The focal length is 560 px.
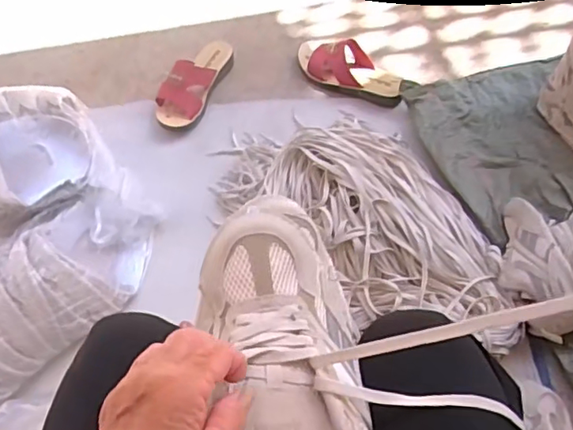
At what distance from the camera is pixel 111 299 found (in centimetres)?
84.0

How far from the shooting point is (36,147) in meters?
0.88

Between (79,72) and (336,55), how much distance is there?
54.7cm

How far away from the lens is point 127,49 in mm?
1223

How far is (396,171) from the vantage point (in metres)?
0.89

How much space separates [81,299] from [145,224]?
18.4 cm

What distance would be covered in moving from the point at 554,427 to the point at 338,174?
441 millimetres

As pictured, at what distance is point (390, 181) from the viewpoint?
2.813 ft

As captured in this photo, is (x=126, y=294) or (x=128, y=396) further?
(x=126, y=294)

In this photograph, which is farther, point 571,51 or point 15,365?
point 571,51

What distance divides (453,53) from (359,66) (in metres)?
0.23

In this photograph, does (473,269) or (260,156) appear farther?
(260,156)

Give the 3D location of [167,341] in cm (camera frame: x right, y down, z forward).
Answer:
(-7.0, 7.5, 33.6)

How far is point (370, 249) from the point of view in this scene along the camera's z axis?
0.82 m

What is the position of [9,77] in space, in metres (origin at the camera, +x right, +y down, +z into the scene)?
(-0.593, -0.293, 1.207)

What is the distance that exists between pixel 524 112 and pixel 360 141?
385 mm

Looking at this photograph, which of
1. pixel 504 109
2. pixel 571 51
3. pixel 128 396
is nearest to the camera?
pixel 128 396

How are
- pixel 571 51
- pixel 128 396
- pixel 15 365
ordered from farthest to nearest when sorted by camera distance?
pixel 571 51 → pixel 15 365 → pixel 128 396

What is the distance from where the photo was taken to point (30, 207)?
80.5 centimetres

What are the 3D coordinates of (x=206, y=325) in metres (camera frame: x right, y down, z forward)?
(-0.060, 0.083, 0.425)

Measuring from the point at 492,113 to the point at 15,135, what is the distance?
0.84 meters

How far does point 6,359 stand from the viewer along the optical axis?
758 millimetres

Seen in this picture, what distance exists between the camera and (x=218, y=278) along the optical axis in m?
0.42
